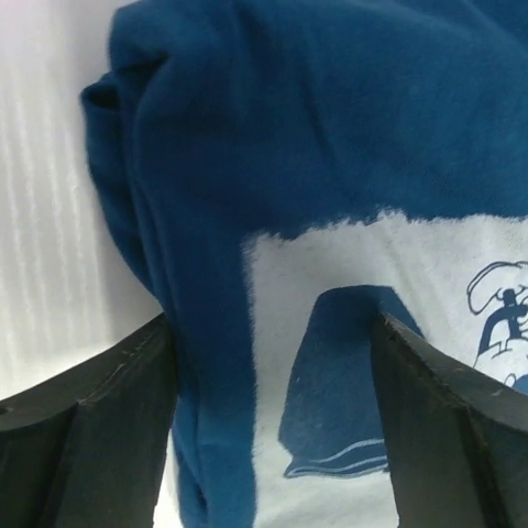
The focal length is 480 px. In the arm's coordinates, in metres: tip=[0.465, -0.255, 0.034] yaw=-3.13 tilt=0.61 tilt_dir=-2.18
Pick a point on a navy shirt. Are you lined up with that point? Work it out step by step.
Navy shirt: pixel (441, 162)
Spot straight below the gripper: (273, 325)
Offset right in the picture ≈ 0.049 m
Offset up in the picture ≈ 0.049 m
Picture right, in the arm's axes = (cos(yaw), sin(yaw)) = (cos(-3.13), sin(-3.13)) = (-1.000, -0.012)
Picture up, in the arm's axes = (-sin(yaw), cos(yaw)) = (0.012, -1.000)
Move = offset right · picture right + offset up · picture up = 0.049 · (-1.000, -0.012) + 0.049 · (0.012, -1.000) = (-0.048, -0.050) m
New position = tip + move = (0.465, -0.255) + (-0.048, -0.050) = (0.417, -0.305) m
Distance to move = √((-0.048)² + (-0.050)²) = 0.069 m
Lined up (within 0.02 m)? 0.069 ≥ 0.02, so no
